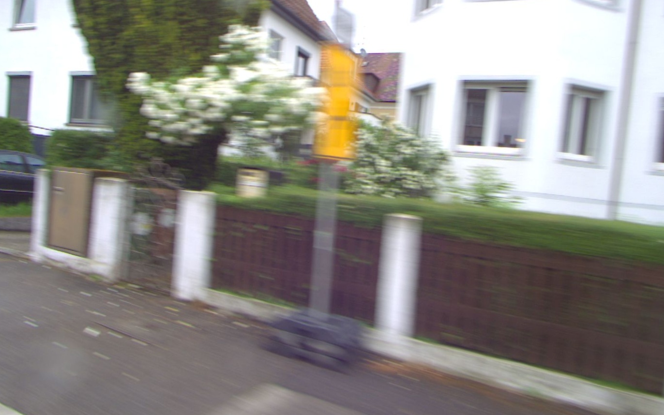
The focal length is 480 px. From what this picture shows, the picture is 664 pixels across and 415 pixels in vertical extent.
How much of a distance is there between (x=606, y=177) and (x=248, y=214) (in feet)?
26.8

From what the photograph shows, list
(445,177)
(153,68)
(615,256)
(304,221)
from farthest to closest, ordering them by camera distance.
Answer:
(445,177)
(153,68)
(304,221)
(615,256)

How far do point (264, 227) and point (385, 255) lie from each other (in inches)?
53.2

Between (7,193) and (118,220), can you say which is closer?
(118,220)

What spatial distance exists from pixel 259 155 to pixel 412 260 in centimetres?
379

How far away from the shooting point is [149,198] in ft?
20.6

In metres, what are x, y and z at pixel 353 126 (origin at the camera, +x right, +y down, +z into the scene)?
(0.19, -0.69, 4.21)

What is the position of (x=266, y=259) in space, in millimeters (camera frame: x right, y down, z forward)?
(-670, 510, 4926)

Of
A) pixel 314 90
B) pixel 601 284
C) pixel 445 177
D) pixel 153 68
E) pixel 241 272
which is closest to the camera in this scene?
pixel 601 284

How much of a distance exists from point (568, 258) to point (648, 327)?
0.68 m

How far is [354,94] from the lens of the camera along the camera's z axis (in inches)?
168

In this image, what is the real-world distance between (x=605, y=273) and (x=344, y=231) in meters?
2.15

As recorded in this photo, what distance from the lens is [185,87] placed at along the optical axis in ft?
18.4

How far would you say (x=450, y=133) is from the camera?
998 cm

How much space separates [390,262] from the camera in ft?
14.0

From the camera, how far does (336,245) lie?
4622 mm

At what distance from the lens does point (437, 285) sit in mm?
4130

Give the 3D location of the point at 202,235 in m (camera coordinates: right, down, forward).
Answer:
(-1.41, 0.30, 5.22)

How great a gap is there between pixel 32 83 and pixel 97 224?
11.7 meters

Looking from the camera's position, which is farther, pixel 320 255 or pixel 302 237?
pixel 302 237

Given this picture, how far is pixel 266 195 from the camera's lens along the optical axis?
5.17m

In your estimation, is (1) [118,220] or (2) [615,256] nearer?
(2) [615,256]

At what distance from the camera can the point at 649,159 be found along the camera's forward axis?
9861mm
